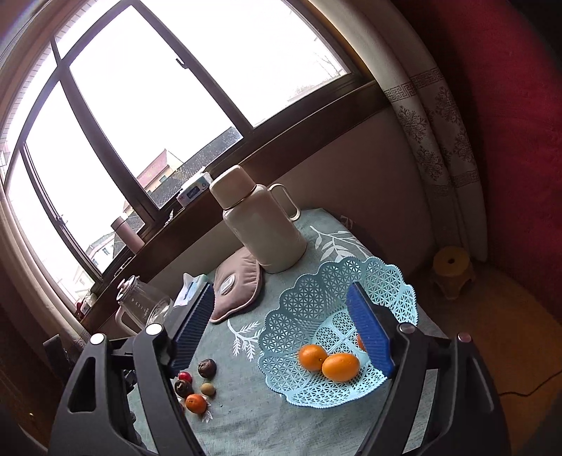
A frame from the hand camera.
viewer distance to the blue basket seen at (316, 298) (cm): 33
the point at (121, 139) camera distance (cm): 69
the point at (208, 74) depth (from camera) (cm): 62
the point at (247, 140) distance from viewpoint (cm): 73
the point at (295, 51) depth estimate (cm): 65
